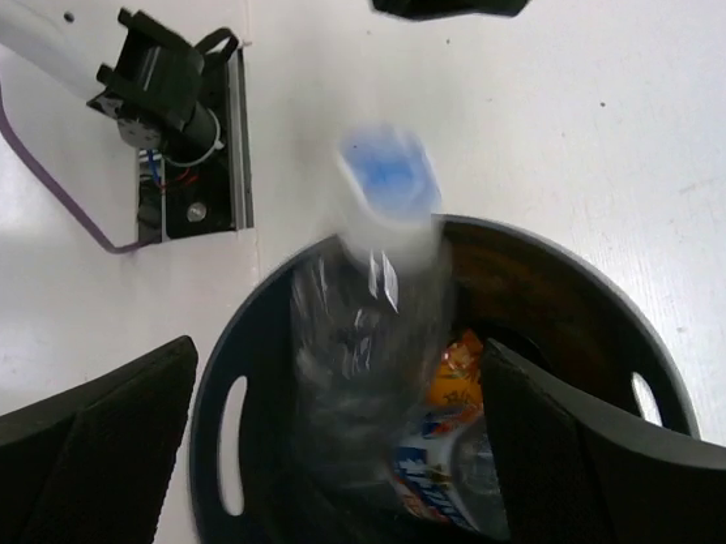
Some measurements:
- What is the Euclidean distance between the orange bottle at (461,365) and the white-blue label at (443,474)? [centimeters] Leave out the unit.
= 9.7
- how far between the bin at (221,418) and pixel (220,286)
[centimeters] Leave out the unit.
= 27.1
- quick q: the bin at (221,418) under 40 cm from the cam? Return a boolean.
= true
- Camera-to-pixel (388,446) range? [centimeters] Leave out the unit.
= 31.3
- How much distance separates the camera from pixel (328,3)? [centimeters] Leave out the unit.
= 53.9
- Need depth of the white-blue label at (443,474) from the camera. [centimeters] Leave out the unit.
= 27.0
- What's the z-distance of the orange bottle at (461,365) from the camera? [centimeters] Leave out the unit.
= 35.3
